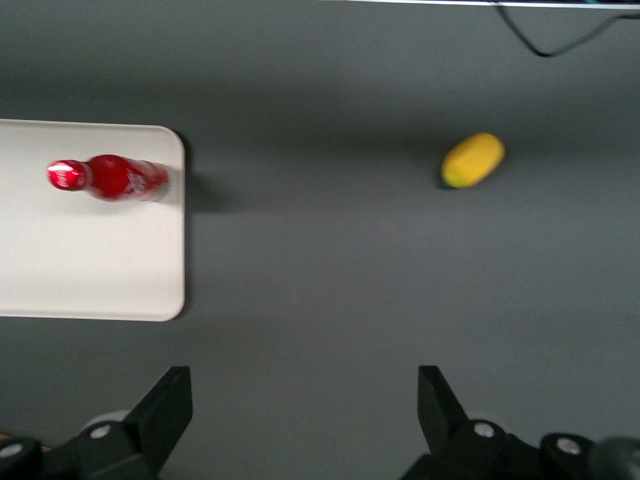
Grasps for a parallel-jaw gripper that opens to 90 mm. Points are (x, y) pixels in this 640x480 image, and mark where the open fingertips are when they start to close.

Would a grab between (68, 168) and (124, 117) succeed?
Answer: No

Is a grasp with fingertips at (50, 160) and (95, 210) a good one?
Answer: Yes

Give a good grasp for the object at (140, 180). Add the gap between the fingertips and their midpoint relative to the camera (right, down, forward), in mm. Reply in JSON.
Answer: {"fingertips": [[89, 203], [93, 152]], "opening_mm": 50, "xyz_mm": [-228, -61, 374]}

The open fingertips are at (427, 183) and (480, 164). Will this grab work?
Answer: No

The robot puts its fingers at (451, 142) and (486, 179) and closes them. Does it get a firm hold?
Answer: Yes

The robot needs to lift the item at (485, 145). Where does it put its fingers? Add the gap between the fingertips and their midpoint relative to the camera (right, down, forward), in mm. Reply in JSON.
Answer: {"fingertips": [[452, 142], [483, 181]], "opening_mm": 67, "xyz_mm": [194, -106, 520]}

